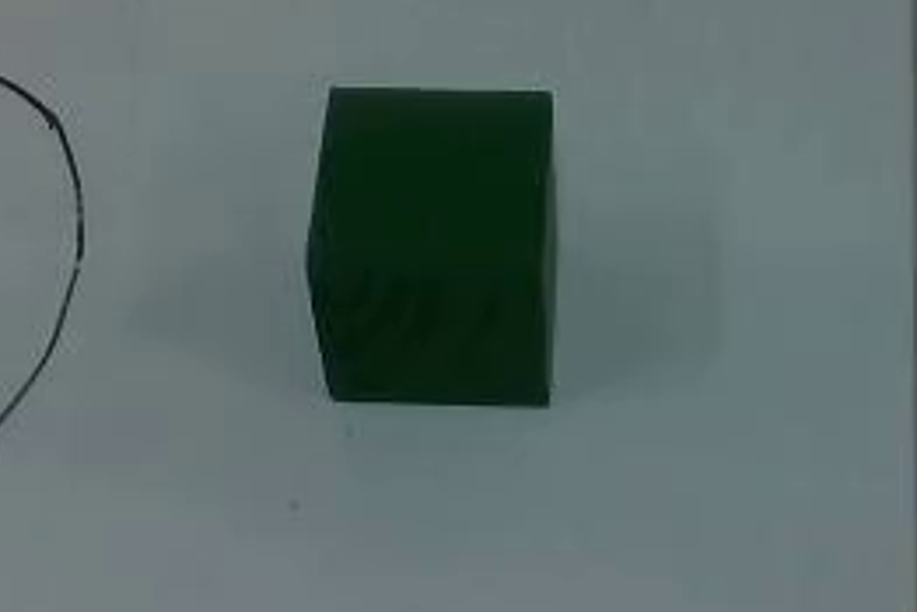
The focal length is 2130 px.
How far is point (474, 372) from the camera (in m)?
0.458
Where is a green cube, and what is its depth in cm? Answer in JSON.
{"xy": [432, 208], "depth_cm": 43.6}
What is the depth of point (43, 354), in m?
0.482
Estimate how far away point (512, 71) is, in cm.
53.4
